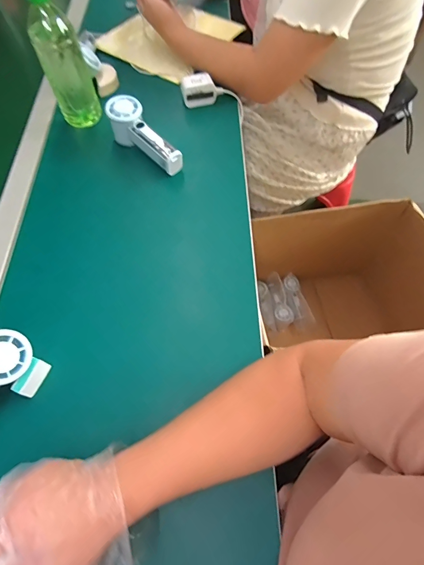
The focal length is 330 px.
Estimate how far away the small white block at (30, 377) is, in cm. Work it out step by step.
Edges: (42, 360), (19, 395)
Actual size ≈ 4.9 cm
Size in the image = √((42 − 19)² + (395 − 360)²) = 42 px
Distance = focal length × actual size ÷ size in the image = 330 × 4.9 ÷ 42 = 38.5 cm
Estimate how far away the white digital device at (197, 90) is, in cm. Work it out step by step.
Edges: (181, 94), (216, 87)
Actual size ≈ 6.7 cm
Size in the image = √((216 − 181)² + (94 − 87)²) = 36 px
Distance = focal length × actual size ÷ size in the image = 330 × 6.7 ÷ 36 = 61.4 cm
